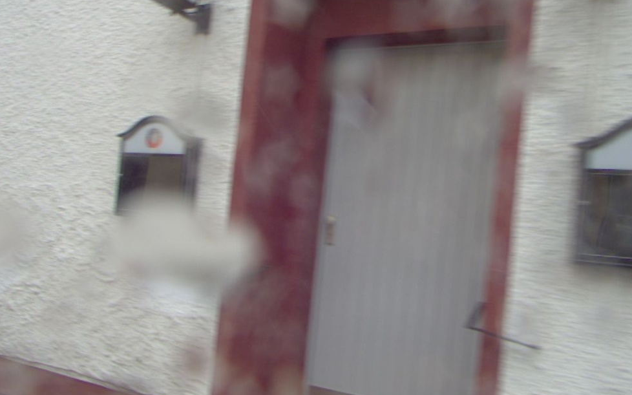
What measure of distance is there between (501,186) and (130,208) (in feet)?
6.54

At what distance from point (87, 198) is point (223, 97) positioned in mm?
1123

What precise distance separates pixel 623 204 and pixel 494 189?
89 centimetres

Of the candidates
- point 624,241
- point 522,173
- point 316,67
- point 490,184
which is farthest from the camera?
point 316,67

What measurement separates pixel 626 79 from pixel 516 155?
18.4 inches

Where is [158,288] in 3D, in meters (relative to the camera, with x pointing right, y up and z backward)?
(-0.86, -0.48, -3.43)

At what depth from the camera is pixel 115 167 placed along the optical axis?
146 inches

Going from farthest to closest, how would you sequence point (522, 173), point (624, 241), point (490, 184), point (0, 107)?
point (0, 107) > point (490, 184) > point (522, 173) > point (624, 241)

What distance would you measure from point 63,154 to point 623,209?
312 cm

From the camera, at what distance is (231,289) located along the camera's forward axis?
10.5 feet

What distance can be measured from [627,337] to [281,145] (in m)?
1.86

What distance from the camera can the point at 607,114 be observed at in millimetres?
2446

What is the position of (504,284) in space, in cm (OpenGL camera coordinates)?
(76, -34, -256)

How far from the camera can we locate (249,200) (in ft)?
10.6

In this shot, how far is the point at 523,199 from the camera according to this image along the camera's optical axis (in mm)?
2523

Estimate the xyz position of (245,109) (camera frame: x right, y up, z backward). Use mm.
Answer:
(-358, 423, -3245)

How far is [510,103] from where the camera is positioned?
2.67 meters

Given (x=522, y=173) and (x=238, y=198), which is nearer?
(x=522, y=173)

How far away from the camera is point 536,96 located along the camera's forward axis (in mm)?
2572

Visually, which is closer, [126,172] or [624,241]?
[624,241]

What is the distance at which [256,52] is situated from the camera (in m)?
3.24

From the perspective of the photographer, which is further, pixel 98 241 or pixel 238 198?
pixel 98 241

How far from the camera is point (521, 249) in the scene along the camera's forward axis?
2.54m
